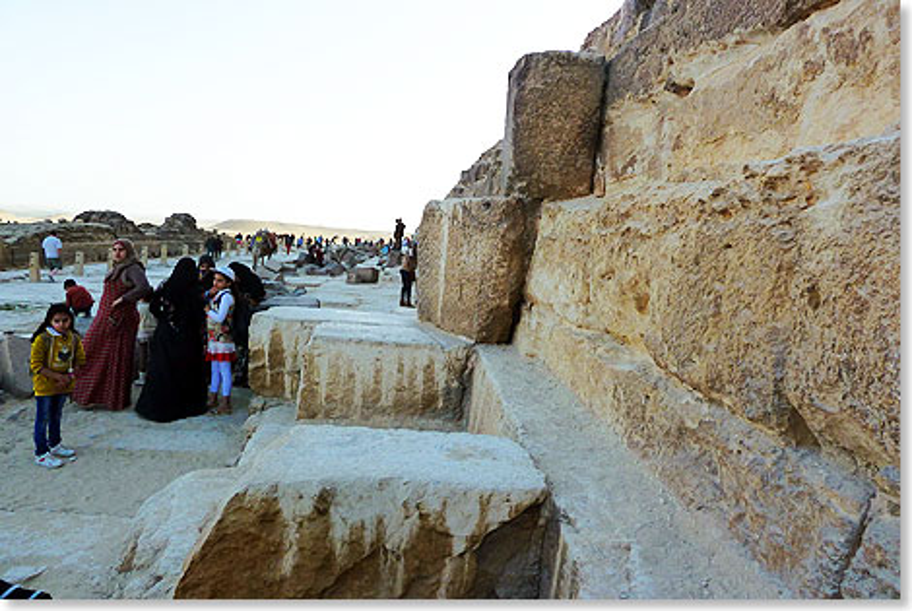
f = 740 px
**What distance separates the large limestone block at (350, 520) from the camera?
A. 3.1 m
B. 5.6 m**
A. 3.1 m

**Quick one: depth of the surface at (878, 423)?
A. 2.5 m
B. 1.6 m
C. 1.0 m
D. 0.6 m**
A. 2.5 m

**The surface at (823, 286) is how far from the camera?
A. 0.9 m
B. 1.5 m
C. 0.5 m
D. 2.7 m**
D. 2.7 m

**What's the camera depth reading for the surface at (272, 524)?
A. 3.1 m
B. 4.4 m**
A. 3.1 m

